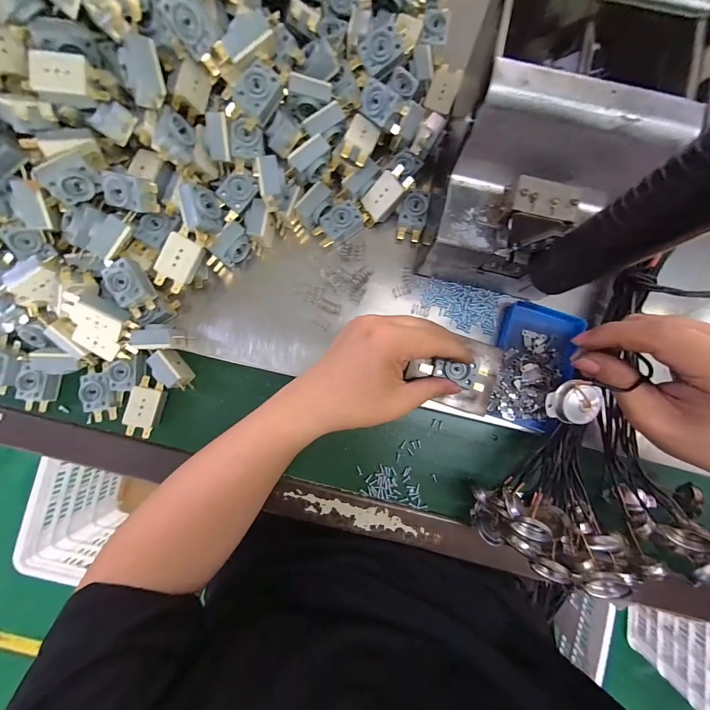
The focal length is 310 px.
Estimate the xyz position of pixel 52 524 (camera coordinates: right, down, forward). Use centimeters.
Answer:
(-82.6, 46.3, 83.4)

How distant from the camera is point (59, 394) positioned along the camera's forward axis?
0.322 m

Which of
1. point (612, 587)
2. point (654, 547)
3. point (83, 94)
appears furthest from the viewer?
point (654, 547)

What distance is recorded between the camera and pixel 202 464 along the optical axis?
250 millimetres

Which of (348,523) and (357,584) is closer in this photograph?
(357,584)

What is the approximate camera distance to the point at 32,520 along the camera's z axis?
0.776 m

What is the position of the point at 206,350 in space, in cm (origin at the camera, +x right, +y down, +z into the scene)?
(-14.8, -0.4, 30.3)

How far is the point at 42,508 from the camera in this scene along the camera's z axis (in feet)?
2.609

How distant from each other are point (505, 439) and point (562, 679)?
0.183 metres

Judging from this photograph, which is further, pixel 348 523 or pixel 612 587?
pixel 348 523

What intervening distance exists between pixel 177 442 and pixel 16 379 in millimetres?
168

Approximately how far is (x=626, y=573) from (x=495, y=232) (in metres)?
0.302

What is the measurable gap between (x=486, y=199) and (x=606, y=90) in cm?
7.9

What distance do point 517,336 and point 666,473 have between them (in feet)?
0.682

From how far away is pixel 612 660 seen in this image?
107.8 centimetres

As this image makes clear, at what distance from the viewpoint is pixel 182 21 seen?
0.233m

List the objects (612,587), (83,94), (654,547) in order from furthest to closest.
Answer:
(654,547) → (83,94) → (612,587)

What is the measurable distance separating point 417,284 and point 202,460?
25.4 cm

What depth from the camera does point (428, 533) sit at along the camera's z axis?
30.9 cm

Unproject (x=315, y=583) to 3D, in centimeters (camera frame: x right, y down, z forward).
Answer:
(-3.4, 19.6, 26.2)

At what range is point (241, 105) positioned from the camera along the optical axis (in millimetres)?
253

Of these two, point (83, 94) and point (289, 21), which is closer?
point (83, 94)

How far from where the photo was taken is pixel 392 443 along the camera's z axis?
31.9 centimetres
